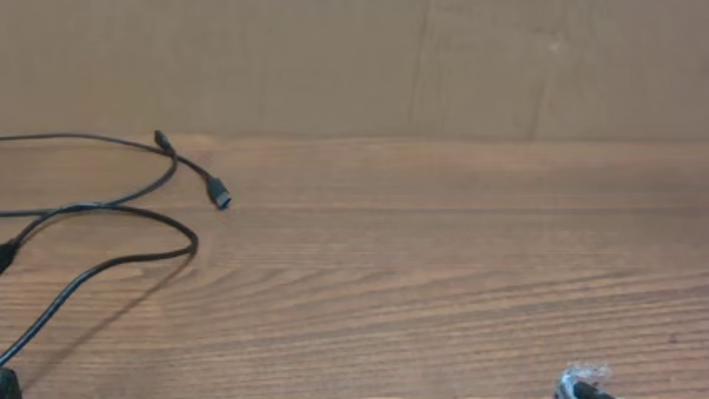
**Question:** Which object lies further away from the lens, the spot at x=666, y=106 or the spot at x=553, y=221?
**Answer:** The spot at x=666, y=106 is further.

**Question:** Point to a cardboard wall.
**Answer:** x=294, y=10

